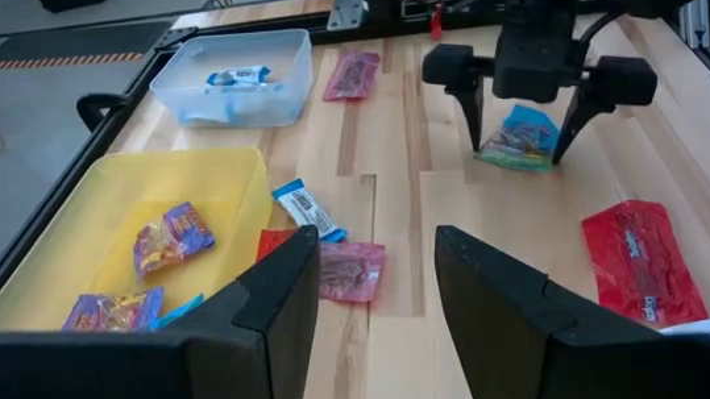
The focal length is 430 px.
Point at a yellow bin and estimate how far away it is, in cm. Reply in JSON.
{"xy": [79, 258], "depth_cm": 40.9}
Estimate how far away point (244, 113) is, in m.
0.527
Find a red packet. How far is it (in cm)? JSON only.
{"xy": [644, 282], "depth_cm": 30.5}
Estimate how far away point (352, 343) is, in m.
0.322
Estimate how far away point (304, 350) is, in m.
0.087
